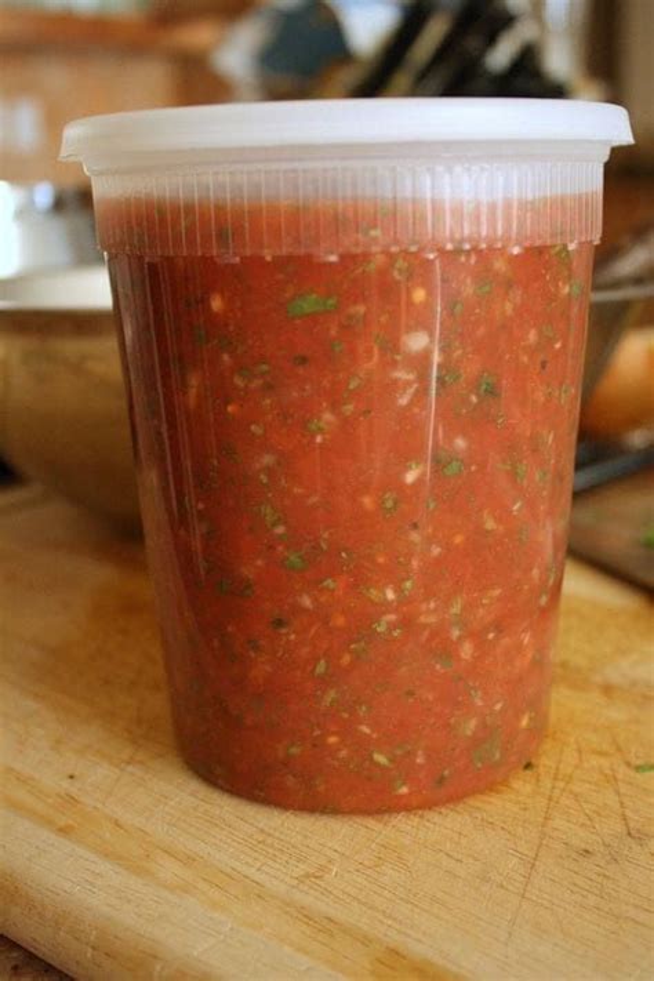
In this image, the depth of the clear plastic tub is roughly 35.8 cm.
The segment joining the white plastic lid at pixel <342, 127> and the clear plastic tub at pixel <356, 425> has a length of 6.2 cm.
End to end, the clear plastic tub spans about 15.0 cm.
